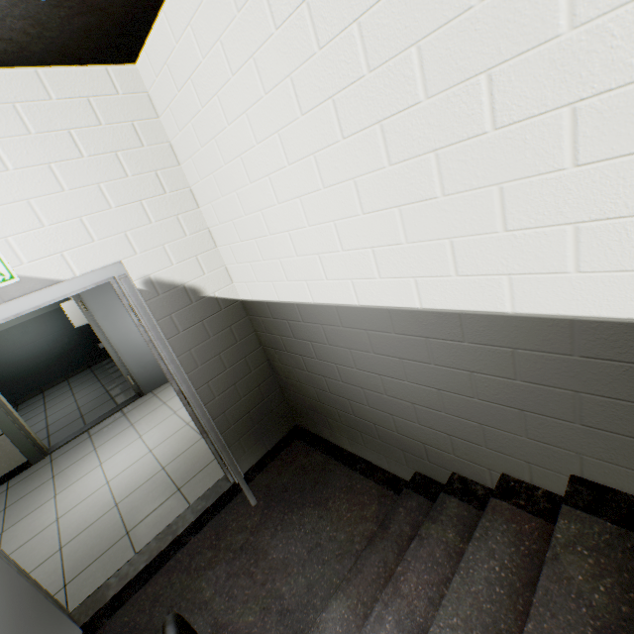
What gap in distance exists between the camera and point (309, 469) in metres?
2.83

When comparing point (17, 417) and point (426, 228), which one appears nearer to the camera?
point (426, 228)

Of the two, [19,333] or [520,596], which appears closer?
[520,596]

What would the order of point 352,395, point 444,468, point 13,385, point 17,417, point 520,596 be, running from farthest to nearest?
point 13,385, point 17,417, point 352,395, point 444,468, point 520,596

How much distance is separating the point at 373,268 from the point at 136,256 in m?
1.76

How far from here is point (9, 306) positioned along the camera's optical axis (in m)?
1.86

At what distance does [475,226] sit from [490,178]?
0.17 m

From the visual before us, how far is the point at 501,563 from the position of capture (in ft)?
4.47

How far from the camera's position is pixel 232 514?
2.66m

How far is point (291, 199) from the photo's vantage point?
1812mm

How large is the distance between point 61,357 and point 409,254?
356 inches

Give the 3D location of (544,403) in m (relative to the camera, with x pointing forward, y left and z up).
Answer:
(1.35, -0.97, -0.37)

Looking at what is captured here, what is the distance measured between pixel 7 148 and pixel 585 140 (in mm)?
2762

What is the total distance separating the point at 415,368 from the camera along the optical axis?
70.2 inches

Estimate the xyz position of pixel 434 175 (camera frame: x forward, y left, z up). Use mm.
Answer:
(1213, -449, 540)

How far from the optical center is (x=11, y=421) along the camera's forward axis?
430 centimetres

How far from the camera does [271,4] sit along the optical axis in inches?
52.3

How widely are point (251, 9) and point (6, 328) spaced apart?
8.65 m

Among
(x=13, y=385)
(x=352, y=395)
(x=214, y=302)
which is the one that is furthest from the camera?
(x=13, y=385)

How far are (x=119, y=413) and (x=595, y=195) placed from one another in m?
6.06

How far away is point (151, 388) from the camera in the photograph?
535cm

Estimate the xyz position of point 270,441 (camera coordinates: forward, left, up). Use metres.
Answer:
(3.23, 0.47, -1.27)

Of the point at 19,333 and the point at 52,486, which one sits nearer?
the point at 52,486
